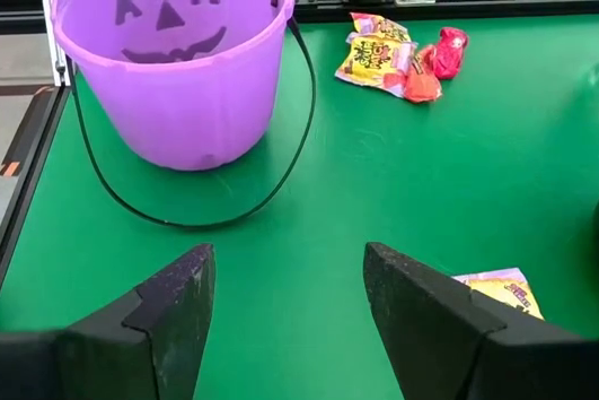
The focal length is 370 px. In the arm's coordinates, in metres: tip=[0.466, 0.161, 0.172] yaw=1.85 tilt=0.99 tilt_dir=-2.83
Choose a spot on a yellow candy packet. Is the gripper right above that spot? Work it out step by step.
Yellow candy packet: at (501, 284)
Going straight down, the gripper lands at: (281, 377)
Offset right in the picture ≈ 0.171 m
Offset up in the picture ≈ 0.063 m
Picture right, in the arm's axes = (cos(yaw), sin(yaw)) = (cos(1.85), sin(1.85)) = (-0.276, 0.961)
Picture up, in the arm's axes = (-sin(yaw), cos(yaw)) = (-0.961, -0.276)
Move = offset right × picture right + offset up × picture up = 0.171 × (-0.276, 0.961) + 0.063 × (-0.961, -0.276) = (-0.108, 0.147) m
Goal = tip + move = (0.466, 0.161) + (-0.108, 0.147) = (0.358, 0.308) m
Length of the move = √((-0.108)² + 0.147²) = 0.182 m
Lined up (within 0.02 m)? 0.182 ≥ 0.02, so no
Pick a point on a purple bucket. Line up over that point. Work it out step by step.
Purple bucket: at (201, 38)
Going straight down, the gripper lands at: (281, 377)
Offset right in the picture ≈ -0.071 m
Offset up in the picture ≈ 0.308 m
Picture right, in the arm's axes = (cos(yaw), sin(yaw)) = (cos(1.85), sin(1.85)) = (-0.276, 0.961)
Picture up, in the arm's axes = (-sin(yaw), cos(yaw)) = (-0.961, -0.276)
Move = offset right × picture right + offset up × picture up = -0.071 × (-0.276, 0.961) + 0.308 × (-0.961, -0.276) = (-0.276, -0.153) m
Goal = tip + move = (0.466, 0.161) + (-0.276, -0.153) = (0.190, 0.008) m
Length of the move = √((-0.276)² + (-0.153)²) = 0.316 m
Lined up before the move (within 0.02 m)? 0.316 ≥ 0.02, so no
